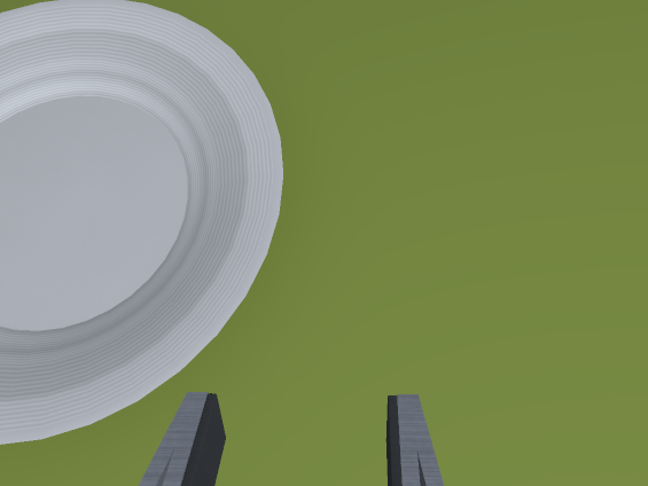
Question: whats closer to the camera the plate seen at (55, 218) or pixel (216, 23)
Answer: The plate seen at (55, 218).

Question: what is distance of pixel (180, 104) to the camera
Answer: Around 7.9 in.

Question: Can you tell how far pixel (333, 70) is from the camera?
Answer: Around 8.4 in.

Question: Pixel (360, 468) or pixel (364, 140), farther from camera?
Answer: Pixel (364, 140).

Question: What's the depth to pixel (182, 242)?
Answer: Around 7.3 in.

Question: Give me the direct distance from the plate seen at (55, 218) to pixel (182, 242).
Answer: Around 1.8 in.

